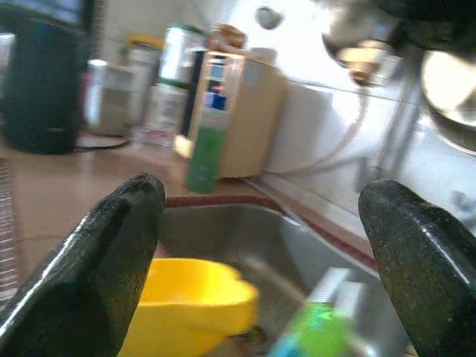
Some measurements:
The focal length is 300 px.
Q: I'd like to know the width of the green bottle at (204,163). Measure in m.
A: About 0.050 m.
Q: How long is it, the green bottle at (204,163), in m?
A: About 0.194 m.
Q: the depth at the yellow cup, in m?
A: About 0.174 m.
